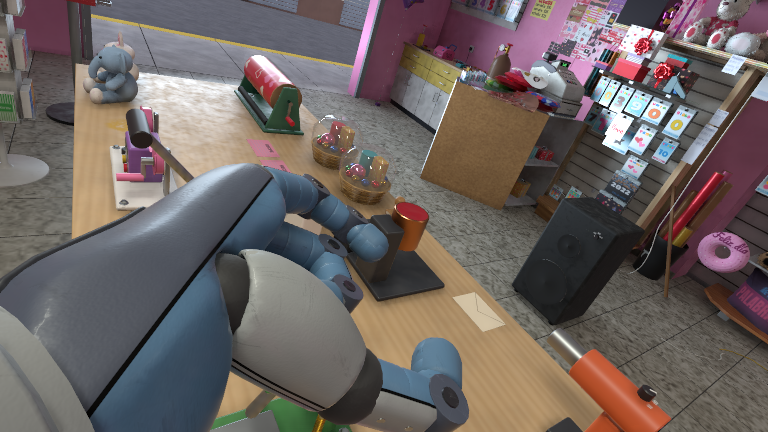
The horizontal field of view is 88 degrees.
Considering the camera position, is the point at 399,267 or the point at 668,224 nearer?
the point at 399,267

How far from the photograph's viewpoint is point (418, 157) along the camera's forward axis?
14.308ft

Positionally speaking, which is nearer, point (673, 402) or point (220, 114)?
point (220, 114)

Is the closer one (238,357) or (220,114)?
(238,357)

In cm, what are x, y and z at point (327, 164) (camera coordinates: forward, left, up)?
(134.0, 18.9, 17.3)

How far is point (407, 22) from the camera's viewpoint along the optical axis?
547.2cm

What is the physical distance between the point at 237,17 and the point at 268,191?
967.2 cm

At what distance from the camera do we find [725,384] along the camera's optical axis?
250.4cm

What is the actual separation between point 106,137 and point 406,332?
0.971m

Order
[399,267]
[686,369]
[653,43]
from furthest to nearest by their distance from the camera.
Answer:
[653,43]
[686,369]
[399,267]

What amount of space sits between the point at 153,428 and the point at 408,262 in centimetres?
95.1

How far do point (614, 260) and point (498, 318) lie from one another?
173.6cm

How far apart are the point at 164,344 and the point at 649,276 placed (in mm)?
4178

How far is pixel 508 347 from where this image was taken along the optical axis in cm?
86.3

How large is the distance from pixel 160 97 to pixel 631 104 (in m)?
3.421

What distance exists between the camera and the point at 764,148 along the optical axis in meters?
3.065

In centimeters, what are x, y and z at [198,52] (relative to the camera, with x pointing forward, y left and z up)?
(526.2, 244.2, 215.2)

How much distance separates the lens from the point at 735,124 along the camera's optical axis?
3.197 m

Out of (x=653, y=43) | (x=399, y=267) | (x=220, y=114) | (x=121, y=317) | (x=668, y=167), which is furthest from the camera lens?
(x=668, y=167)

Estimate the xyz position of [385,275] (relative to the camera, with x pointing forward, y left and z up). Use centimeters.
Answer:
(89.3, -0.3, -13.3)

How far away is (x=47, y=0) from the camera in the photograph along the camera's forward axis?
3.561 meters

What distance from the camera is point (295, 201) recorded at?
0.137 m

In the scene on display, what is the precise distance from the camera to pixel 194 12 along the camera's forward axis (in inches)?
292.30
